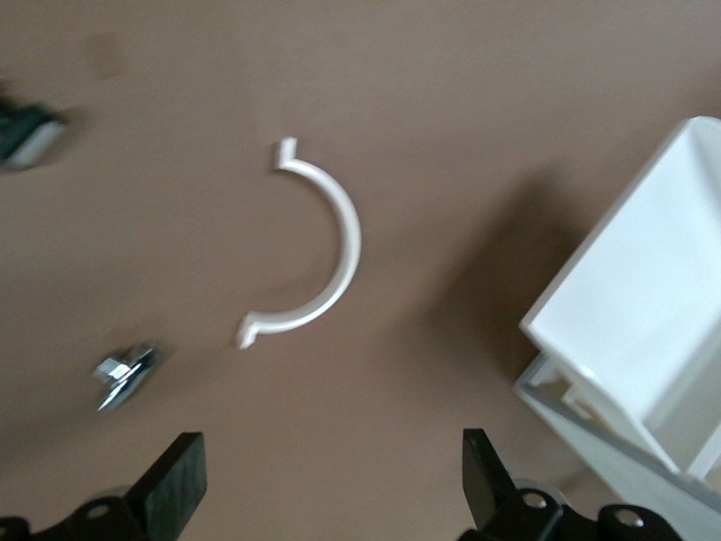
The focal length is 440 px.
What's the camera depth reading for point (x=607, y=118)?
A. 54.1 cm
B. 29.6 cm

A. 54.1 cm

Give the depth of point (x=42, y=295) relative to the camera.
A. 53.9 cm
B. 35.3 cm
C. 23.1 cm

B. 35.3 cm

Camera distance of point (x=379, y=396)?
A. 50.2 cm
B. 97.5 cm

A. 50.2 cm

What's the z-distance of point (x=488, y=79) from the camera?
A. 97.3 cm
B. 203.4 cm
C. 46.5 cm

C. 46.5 cm

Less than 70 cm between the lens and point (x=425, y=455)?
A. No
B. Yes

B. Yes

